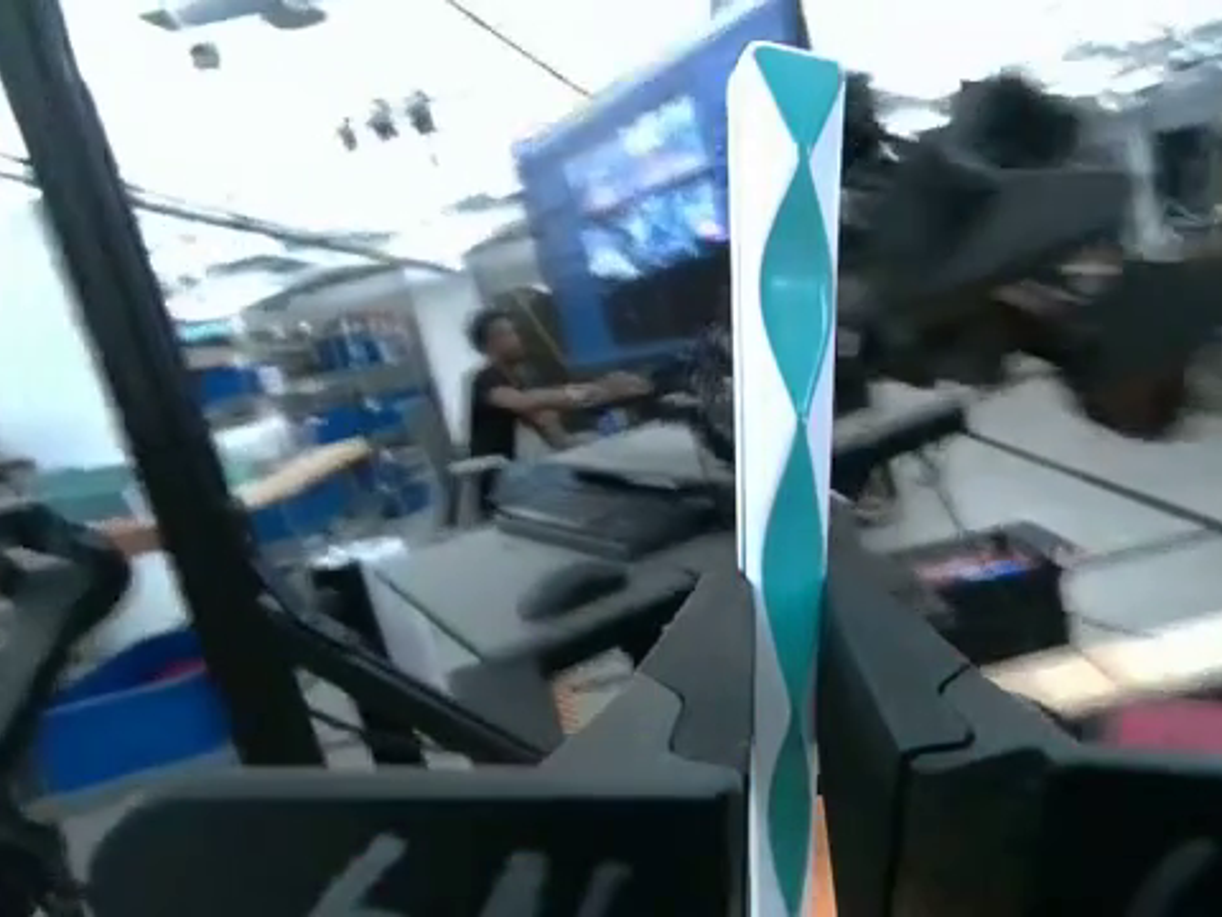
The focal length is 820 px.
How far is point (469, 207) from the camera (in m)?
4.27
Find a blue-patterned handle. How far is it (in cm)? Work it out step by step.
Location: (785, 92)
Endpoints: (739, 480), (828, 480)
Span in the image = 828 - 739 = 89 px
True span ≈ 1.0 cm
Distance = focal length * true span / span in the image = 820 * 1.0 / 89 = 9.2 cm
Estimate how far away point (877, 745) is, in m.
0.07
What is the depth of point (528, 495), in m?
1.33
